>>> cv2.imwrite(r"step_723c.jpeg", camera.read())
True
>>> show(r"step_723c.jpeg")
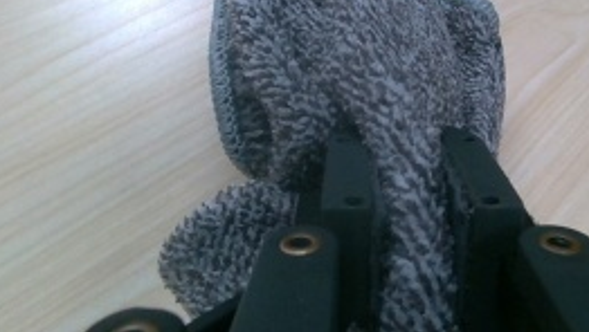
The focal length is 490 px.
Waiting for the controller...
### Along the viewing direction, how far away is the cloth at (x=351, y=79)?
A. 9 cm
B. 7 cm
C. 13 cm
A

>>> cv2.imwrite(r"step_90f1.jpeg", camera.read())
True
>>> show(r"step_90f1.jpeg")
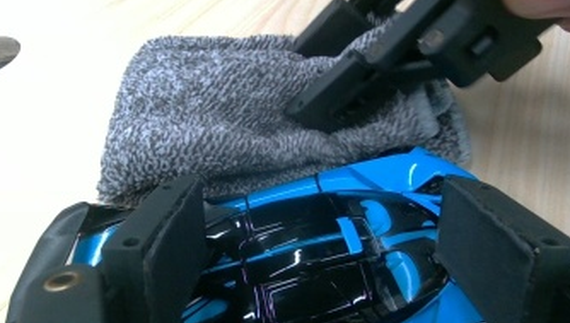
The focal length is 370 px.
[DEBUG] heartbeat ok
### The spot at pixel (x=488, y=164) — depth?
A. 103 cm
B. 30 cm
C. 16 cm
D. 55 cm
C

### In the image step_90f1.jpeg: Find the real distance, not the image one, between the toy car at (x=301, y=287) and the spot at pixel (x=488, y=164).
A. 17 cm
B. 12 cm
B

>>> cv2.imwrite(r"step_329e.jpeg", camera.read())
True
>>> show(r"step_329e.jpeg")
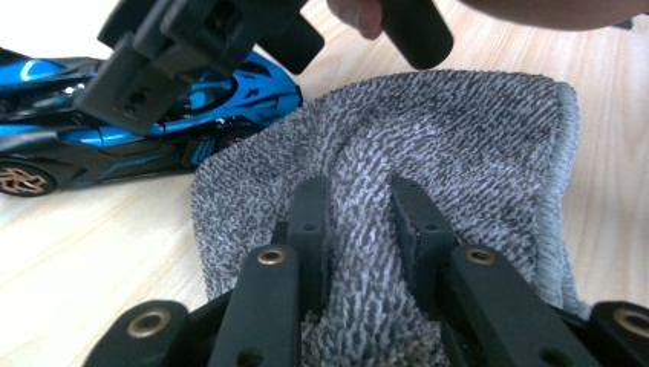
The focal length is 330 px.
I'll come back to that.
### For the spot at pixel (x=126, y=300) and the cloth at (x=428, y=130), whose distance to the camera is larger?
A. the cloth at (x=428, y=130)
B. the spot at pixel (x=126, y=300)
B

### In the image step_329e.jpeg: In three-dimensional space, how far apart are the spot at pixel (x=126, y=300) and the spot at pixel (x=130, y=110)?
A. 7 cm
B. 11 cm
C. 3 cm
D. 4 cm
A

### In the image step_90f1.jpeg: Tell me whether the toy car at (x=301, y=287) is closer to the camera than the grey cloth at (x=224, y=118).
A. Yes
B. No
A

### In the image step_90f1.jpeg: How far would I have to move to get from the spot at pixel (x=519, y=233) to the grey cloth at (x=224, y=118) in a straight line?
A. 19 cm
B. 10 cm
B

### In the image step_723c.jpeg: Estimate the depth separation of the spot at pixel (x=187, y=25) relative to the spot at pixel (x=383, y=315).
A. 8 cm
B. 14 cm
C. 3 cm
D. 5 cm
B

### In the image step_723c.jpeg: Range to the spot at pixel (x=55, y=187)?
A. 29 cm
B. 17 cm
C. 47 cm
B

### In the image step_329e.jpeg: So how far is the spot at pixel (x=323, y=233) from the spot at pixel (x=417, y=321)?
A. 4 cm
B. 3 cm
B

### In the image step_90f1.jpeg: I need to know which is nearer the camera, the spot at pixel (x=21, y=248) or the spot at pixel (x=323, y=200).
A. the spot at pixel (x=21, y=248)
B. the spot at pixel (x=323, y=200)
B

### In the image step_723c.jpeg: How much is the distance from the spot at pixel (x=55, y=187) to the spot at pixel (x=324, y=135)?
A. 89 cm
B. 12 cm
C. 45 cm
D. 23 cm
B

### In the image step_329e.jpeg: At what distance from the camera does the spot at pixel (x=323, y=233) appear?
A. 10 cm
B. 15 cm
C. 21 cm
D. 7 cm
D

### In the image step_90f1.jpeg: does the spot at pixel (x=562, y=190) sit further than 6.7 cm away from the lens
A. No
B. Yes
B

